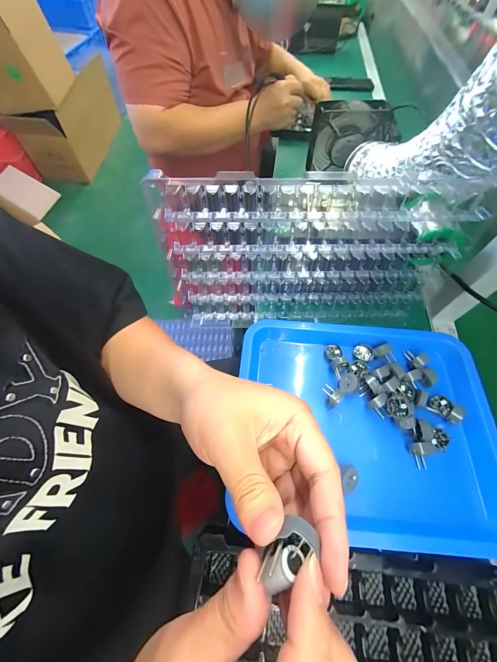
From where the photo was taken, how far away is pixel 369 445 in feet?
1.180

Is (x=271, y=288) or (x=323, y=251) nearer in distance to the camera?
(x=323, y=251)

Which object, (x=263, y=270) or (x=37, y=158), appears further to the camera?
(x=37, y=158)

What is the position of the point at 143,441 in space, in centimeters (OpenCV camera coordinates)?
(-12.0, 12.6, 32.5)

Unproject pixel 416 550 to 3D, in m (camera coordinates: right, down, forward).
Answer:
(0.176, 0.226, 0.282)

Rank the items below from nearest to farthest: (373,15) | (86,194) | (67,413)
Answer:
(67,413) < (373,15) < (86,194)

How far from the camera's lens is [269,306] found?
42.4cm

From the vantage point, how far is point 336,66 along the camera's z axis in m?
1.050

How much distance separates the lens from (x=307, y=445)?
0.166 meters

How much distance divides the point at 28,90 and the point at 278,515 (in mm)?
2074

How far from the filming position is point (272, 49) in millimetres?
760

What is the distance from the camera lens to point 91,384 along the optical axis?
27.3 centimetres

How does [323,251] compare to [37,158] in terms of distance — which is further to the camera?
[37,158]

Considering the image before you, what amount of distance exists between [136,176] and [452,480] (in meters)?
2.149

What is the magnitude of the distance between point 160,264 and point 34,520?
167.9 centimetres

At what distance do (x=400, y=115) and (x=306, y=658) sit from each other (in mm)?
2766

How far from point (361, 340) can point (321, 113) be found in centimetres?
47.7

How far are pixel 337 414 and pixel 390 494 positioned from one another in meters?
0.106

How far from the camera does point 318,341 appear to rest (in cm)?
41.6

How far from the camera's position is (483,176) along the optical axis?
10.70 inches

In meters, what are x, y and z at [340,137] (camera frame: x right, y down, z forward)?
(0.200, -0.418, 0.538)

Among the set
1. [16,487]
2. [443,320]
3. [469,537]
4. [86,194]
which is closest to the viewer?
[16,487]

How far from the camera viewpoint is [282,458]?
0.188 meters
